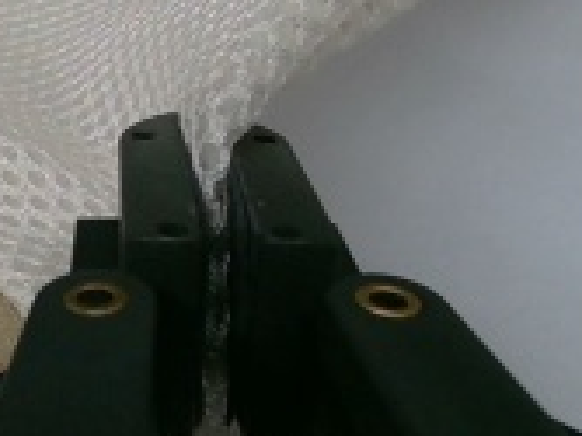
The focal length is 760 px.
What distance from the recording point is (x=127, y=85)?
15.8 centimetres

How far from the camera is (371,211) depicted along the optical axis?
0.576 ft

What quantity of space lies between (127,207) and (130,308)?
0.017 meters

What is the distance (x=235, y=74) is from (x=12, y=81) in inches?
3.17

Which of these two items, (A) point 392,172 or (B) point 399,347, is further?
(A) point 392,172

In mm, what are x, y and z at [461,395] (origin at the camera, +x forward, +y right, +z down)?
(62, 12, 13)

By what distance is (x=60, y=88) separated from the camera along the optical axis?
0.560 feet

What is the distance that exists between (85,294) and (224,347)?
21mm

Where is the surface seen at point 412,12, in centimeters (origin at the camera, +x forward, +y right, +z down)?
(20.5, 3.1, -5.4)

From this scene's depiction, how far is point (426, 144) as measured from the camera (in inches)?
7.26

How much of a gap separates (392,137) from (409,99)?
1.2cm

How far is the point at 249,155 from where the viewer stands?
96 mm

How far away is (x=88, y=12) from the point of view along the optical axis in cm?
18.6

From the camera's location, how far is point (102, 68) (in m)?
0.170

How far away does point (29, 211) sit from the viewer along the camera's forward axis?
109mm

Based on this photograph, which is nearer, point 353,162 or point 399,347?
point 399,347
